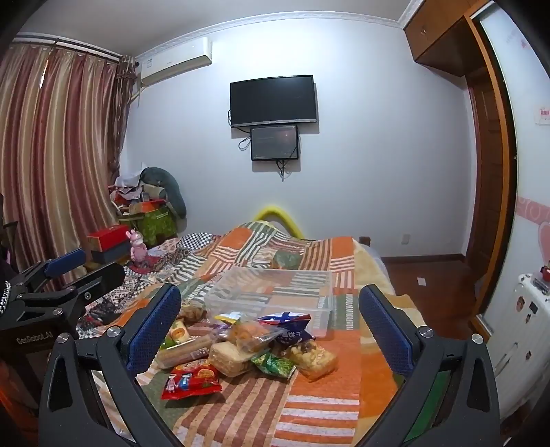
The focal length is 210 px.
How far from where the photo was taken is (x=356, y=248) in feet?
2.751

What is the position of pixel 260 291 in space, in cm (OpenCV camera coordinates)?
(-2.2, 16.9, 55.7)

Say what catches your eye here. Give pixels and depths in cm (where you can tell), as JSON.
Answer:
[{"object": "pink toy", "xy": [138, 249], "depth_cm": 112.8}, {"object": "red cartoon packet", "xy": [191, 380], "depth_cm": 22.4}, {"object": "blue-and-white packet", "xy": [287, 327], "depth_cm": 30.8}, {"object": "empty clear plastic bin", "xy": [275, 296]}, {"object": "green packet", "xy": [273, 364], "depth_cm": 26.9}]

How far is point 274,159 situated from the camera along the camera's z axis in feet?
5.480

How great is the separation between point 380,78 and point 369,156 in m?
0.775

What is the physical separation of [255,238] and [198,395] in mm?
849

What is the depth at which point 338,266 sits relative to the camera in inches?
30.96

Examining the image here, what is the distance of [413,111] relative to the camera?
1370mm

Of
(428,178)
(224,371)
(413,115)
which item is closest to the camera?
(224,371)

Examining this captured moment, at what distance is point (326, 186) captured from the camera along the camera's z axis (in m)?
1.723

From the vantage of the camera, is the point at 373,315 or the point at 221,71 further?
the point at 221,71

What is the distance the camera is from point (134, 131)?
6.103ft

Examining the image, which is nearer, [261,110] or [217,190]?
[261,110]

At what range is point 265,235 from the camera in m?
1.079

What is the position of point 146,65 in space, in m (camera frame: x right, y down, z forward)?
(-1.320, -1.763, 1.493)

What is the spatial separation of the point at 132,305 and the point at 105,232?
2.426 feet

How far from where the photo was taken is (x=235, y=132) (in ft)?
5.640

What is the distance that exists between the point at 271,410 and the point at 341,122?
1849 mm
